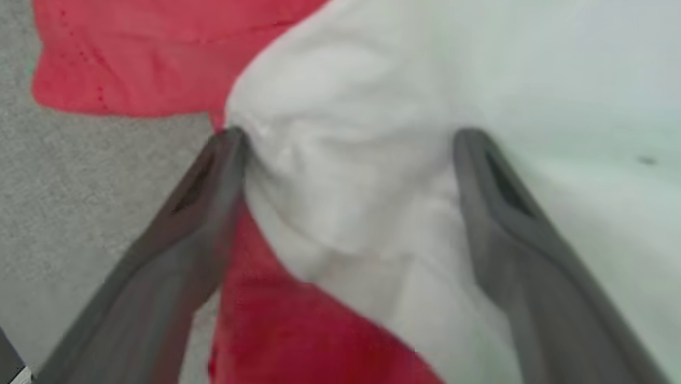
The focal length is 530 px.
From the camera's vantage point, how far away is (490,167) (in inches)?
3.61

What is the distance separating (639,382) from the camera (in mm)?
64

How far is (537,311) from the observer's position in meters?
0.074

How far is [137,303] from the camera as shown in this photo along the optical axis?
0.239 feet

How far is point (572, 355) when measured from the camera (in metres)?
0.069
